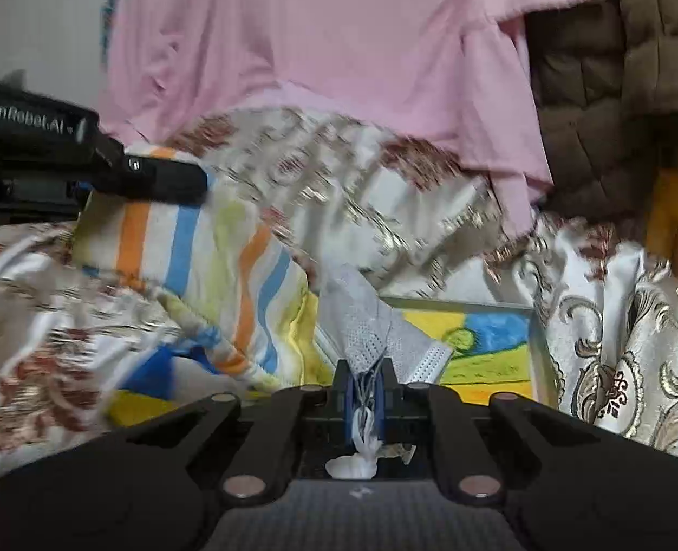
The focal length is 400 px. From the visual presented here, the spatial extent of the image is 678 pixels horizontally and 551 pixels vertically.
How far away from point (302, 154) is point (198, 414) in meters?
0.504

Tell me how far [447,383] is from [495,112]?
385 millimetres

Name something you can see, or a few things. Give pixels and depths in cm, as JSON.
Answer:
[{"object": "pink sheet", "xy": [336, 15], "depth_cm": 76.0}]

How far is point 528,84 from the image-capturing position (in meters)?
0.486

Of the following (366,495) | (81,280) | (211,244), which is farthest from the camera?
(81,280)

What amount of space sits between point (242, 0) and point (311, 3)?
7.51 inches

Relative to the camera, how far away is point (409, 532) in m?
0.047

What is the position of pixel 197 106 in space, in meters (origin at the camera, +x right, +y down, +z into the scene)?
(-0.352, -0.411, 0.883)

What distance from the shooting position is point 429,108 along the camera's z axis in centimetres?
76.8

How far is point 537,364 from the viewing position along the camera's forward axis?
0.325 metres

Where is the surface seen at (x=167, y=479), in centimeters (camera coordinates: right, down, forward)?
(-2.7, 3.2, 5.3)

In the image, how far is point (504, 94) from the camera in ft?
1.625

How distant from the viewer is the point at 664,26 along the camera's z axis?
266 mm

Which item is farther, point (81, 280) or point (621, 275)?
point (81, 280)

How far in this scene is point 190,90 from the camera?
0.864 meters

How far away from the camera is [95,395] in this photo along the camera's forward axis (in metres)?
0.346

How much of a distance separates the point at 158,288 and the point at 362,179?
0.372 m

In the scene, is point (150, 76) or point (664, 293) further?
point (150, 76)
